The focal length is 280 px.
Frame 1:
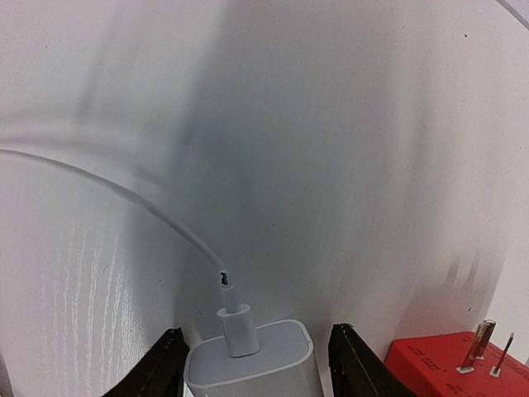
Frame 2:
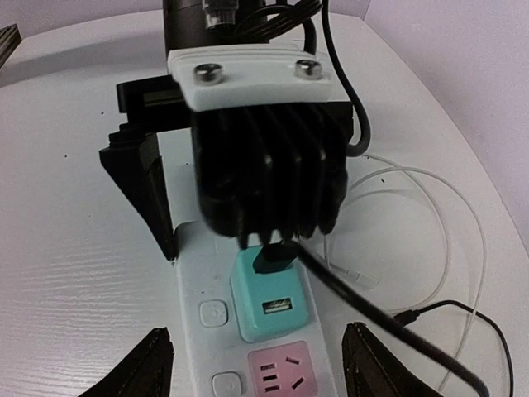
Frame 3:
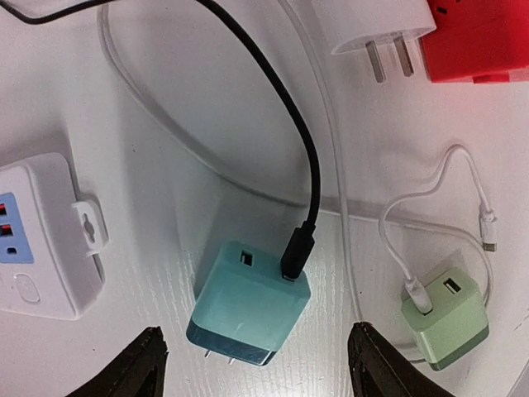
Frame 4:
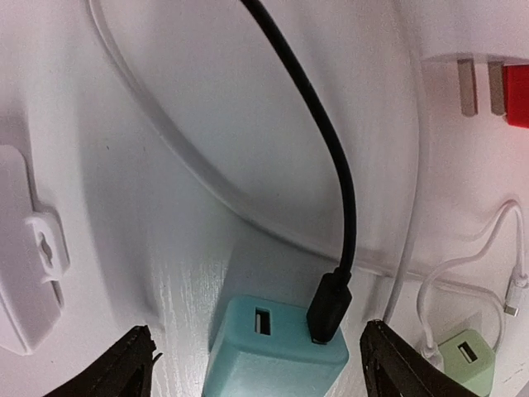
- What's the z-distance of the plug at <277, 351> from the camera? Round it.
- 7 cm.
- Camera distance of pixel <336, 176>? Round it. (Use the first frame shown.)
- 10 cm.
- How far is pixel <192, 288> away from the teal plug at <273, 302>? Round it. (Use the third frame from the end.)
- 6 cm.
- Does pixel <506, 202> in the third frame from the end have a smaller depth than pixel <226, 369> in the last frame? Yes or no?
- No.
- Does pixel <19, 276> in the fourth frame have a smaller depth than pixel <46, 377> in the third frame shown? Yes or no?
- Yes.
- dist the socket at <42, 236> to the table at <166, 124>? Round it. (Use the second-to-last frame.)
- 7 cm.
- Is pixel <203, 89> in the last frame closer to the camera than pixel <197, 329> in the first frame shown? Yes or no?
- Yes.
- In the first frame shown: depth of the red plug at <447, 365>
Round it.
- 8 cm.
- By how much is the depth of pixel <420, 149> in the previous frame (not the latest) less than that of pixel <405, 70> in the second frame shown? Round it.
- 28 cm.
